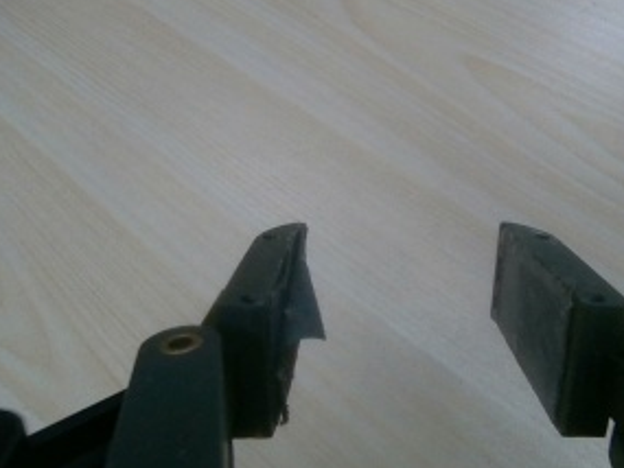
Where along the depth axis is the point at 248,158, counting from the camera, in cm?
19.4 cm or so.
which of the point at 539,103 and the point at 298,451 does the camera see from farther away
That's the point at 539,103.
Calculate the distance from the point at 204,44 to the point at 139,289. (Unit: cm)
11.8 cm
How far away does the point at 371,191 sit from the point where this was shot, in cm?
Depth: 18.1 cm.
The point at 204,44 is how far from the camera, in cm?
About 22.4 cm from the camera.
Distance of the point at 139,289 from the lens, in cm?
Its depth is about 17.7 cm.
